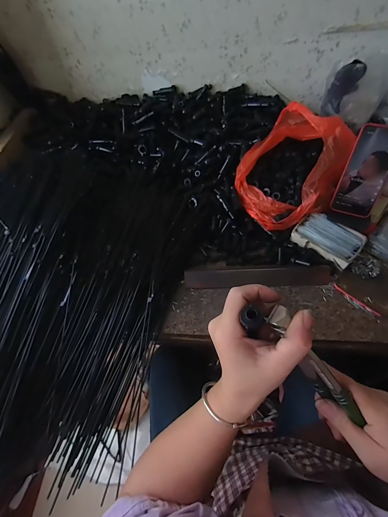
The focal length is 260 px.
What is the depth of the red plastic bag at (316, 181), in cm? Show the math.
Edges: (341, 118), (254, 220)
Physical size ~ 28.7 cm
Size in the image = sqrt((341 - 254)**2 + (220 - 118)**2) = 134 px
Depth = focal length * physical size / size in the image = 260 * 28.7 / 134 = 55.7 cm
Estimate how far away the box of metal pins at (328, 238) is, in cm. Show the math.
Edges: (298, 222), (357, 256)
Physical size ~ 14.2 cm
Size in the image = sqrt((357 - 298)**2 + (256 - 222)**2) = 68 px
Depth = focal length * physical size / size in the image = 260 * 14.2 / 68 = 54.3 cm
